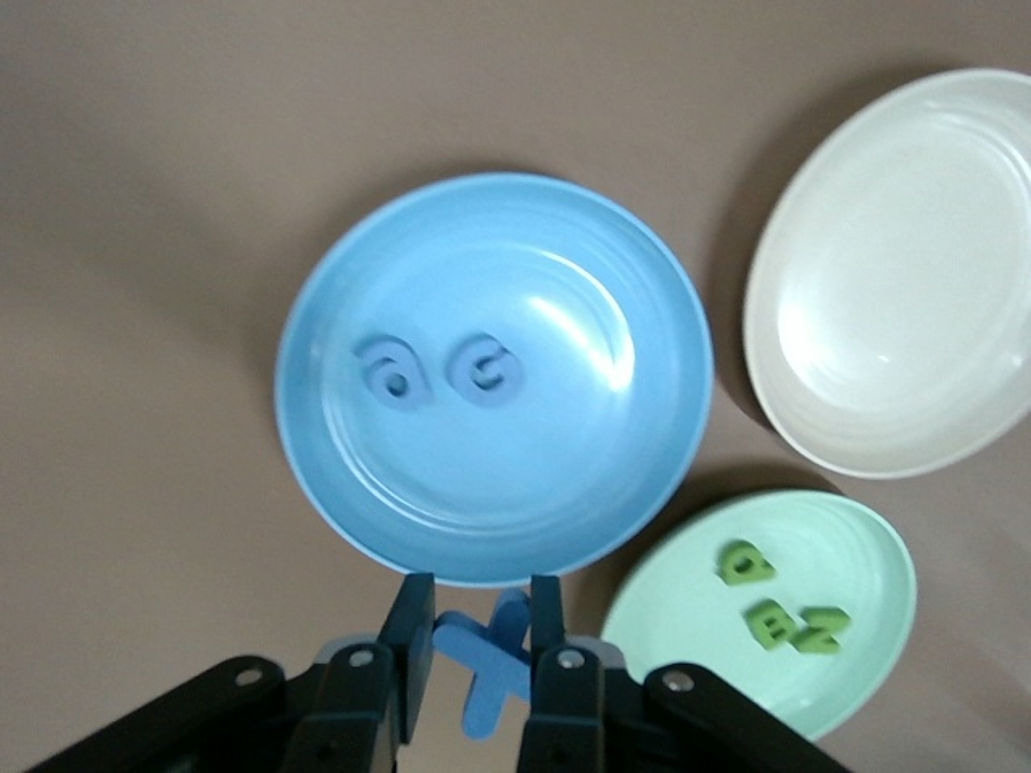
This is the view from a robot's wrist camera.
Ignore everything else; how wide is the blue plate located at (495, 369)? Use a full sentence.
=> From the image, the width of the blue plate located at (495, 369) is estimated at 195 mm.
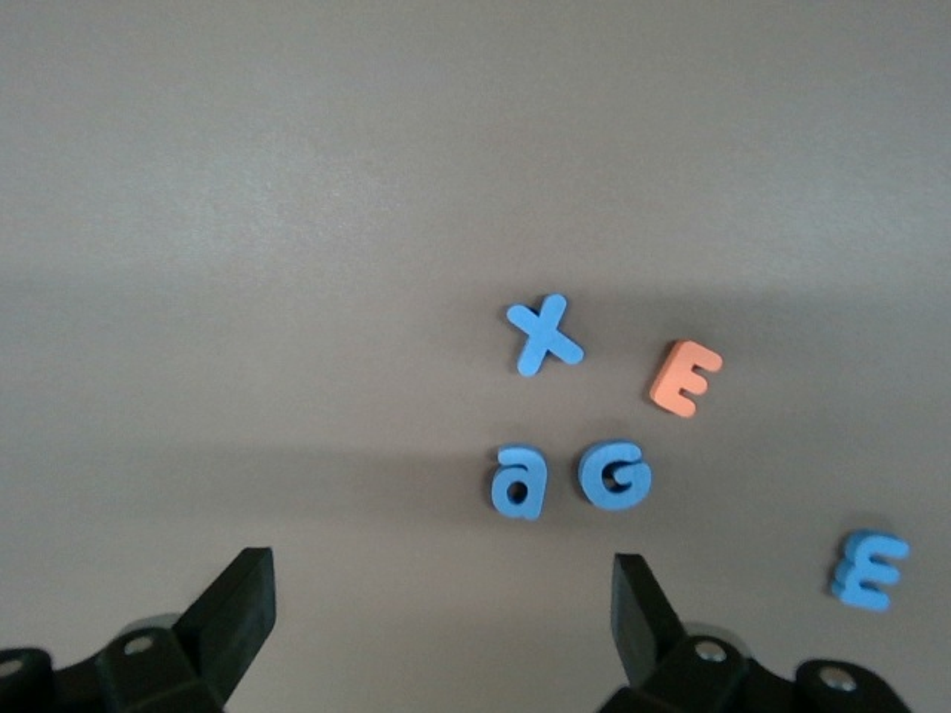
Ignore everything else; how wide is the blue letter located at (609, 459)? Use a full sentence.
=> From the image, the width of the blue letter located at (609, 459) is estimated at 32 mm.
